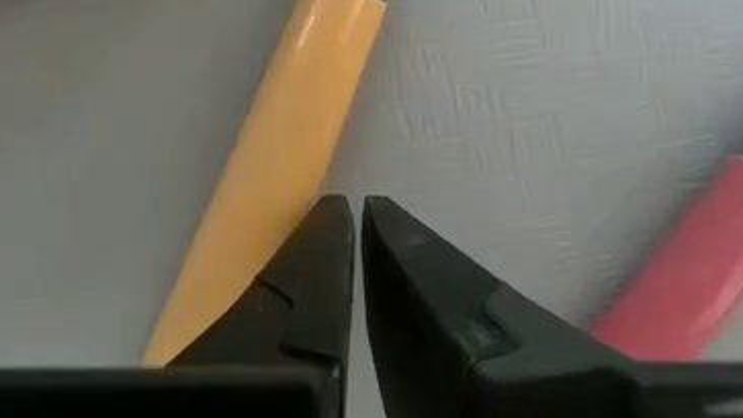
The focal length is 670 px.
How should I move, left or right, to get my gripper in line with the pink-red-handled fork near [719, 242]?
right

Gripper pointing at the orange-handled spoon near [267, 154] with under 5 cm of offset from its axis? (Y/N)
Y

